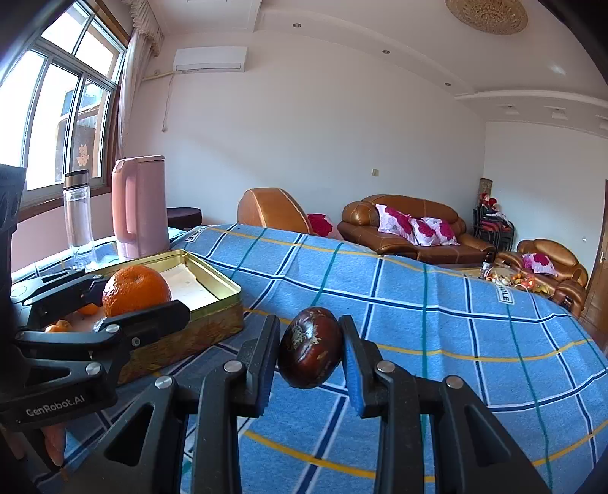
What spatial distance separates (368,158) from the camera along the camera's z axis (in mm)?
2634

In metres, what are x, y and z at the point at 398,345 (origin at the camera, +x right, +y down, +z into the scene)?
(0.111, 0.101, 0.256)

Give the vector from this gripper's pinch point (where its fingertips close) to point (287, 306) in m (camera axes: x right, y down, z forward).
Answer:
(-0.028, 0.026, 0.189)

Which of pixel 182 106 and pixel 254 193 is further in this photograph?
pixel 182 106

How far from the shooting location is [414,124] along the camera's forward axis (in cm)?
260.6

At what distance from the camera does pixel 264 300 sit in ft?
1.093

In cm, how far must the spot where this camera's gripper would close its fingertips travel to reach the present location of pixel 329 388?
10.7

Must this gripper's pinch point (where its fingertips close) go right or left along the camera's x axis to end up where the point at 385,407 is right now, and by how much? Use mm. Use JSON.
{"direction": "right", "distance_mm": 24}

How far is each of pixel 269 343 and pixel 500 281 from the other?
186.0cm

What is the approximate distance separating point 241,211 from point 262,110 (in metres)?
1.268

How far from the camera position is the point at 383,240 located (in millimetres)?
2096

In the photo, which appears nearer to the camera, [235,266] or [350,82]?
[235,266]

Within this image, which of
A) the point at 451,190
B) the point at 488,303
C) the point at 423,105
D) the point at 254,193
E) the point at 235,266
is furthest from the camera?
the point at 451,190

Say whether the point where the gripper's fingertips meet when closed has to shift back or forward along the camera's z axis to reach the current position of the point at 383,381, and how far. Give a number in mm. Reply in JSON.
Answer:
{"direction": "back", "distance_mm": 59}

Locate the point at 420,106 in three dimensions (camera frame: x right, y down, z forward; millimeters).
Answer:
(1646, -2246, 2521)

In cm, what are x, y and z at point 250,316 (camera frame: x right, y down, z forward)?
(-7.5, 7.2, 29.9)

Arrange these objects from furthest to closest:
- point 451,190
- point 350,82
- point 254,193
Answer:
point 451,190 → point 350,82 → point 254,193

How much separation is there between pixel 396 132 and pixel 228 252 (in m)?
3.058

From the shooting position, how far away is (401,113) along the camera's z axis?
98.66 inches

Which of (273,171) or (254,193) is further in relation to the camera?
(273,171)

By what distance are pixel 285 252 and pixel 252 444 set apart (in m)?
0.319

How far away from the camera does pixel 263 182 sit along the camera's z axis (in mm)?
2423

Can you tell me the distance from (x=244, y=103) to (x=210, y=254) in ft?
7.754

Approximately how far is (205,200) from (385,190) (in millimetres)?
2231

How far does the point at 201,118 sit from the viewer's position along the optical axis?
195.0cm

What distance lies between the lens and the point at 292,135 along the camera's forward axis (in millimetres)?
2306

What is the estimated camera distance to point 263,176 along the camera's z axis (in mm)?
2395
